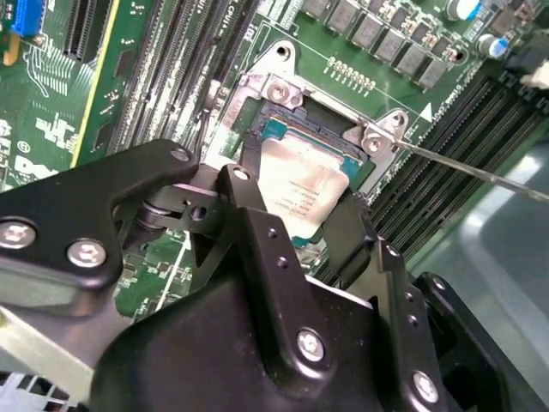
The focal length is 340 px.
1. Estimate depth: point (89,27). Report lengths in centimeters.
11.6 cm
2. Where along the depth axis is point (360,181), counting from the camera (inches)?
6.3 in
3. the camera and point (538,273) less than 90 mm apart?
nope
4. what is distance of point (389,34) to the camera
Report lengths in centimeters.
12.2 cm
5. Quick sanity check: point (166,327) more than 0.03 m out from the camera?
yep
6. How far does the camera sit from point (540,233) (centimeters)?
13.8 cm
